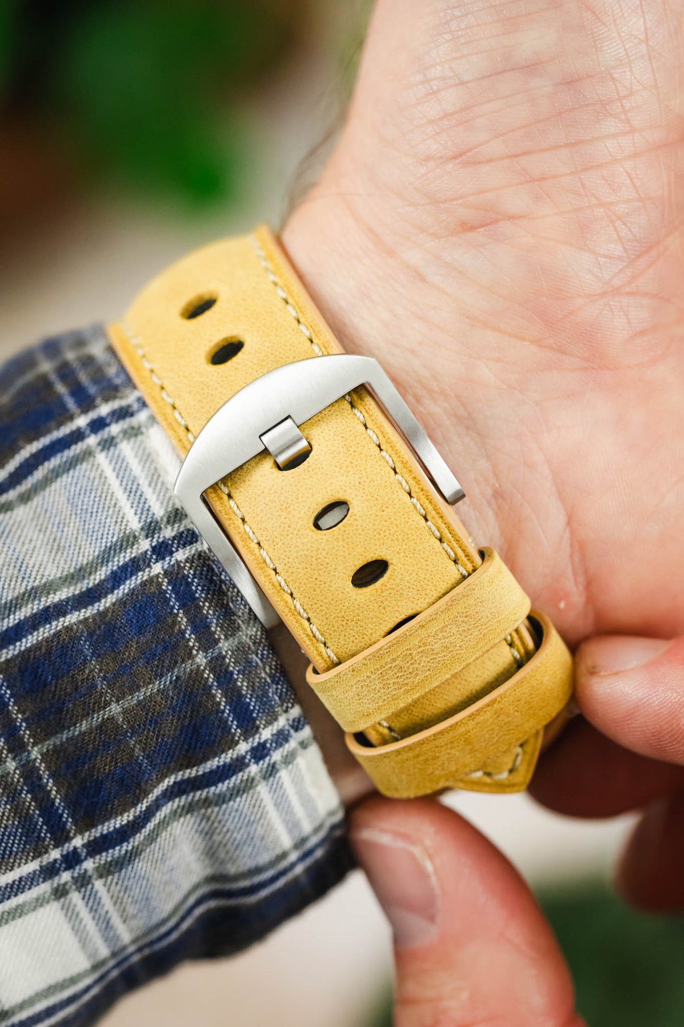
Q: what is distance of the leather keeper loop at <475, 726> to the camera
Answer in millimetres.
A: 137 millimetres.
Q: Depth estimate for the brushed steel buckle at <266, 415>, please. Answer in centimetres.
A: 13.0 centimetres.
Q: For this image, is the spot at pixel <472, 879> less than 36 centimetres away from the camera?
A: Yes.
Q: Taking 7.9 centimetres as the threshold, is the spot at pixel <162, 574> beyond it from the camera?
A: Yes.
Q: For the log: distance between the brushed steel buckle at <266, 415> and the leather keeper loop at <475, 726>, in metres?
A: 0.047 metres.
